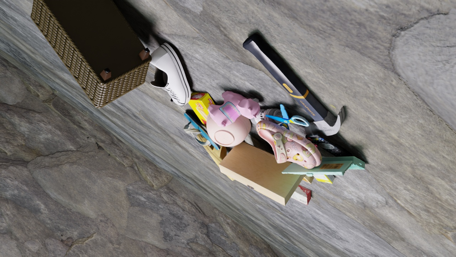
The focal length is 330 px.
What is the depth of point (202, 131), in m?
1.216
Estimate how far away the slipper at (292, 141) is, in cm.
86.0
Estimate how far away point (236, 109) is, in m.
0.910
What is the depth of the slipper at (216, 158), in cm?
140.7
